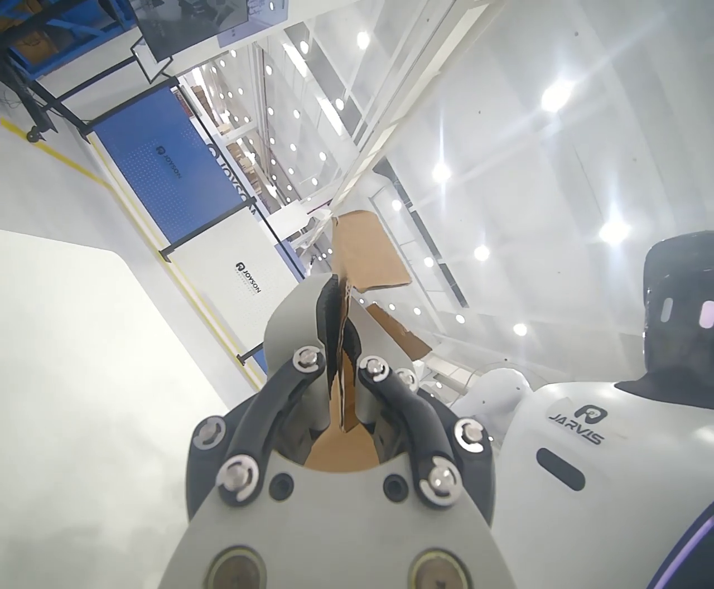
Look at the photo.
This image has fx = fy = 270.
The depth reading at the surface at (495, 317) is 485 cm.
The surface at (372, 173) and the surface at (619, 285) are 453 cm apart.
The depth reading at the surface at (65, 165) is 190 cm.
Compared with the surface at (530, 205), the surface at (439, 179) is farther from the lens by 98 cm.
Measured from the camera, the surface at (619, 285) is 290 cm away.
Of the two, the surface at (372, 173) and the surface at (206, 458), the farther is the surface at (372, 173).
